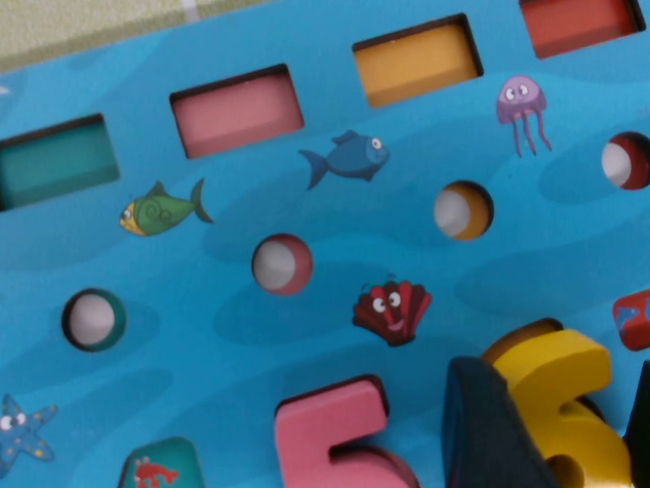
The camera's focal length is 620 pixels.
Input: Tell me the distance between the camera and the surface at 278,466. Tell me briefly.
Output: Its depth is about 4.9 in.
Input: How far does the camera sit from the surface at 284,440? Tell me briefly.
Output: Maybe 4.6 in.
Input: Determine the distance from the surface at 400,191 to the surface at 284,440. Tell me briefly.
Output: About 2.1 in apart.
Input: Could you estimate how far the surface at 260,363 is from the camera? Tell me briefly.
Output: Looks like 4.9 in.
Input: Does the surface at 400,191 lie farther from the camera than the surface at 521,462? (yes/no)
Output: Yes
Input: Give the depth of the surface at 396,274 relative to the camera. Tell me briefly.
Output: It's 5.0 in away.
